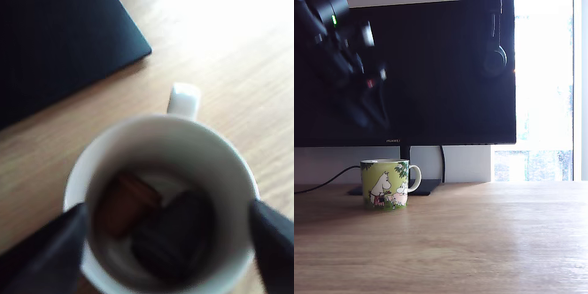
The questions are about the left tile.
The dark grey capsule at (x=173, y=234) lies at roughly 8 inches from the camera.
The brown-orange capsule at (x=124, y=201) is approximately 1 inch in width.
From where the picture was taken, the brown-orange capsule at (x=124, y=201) is about 9 inches away.
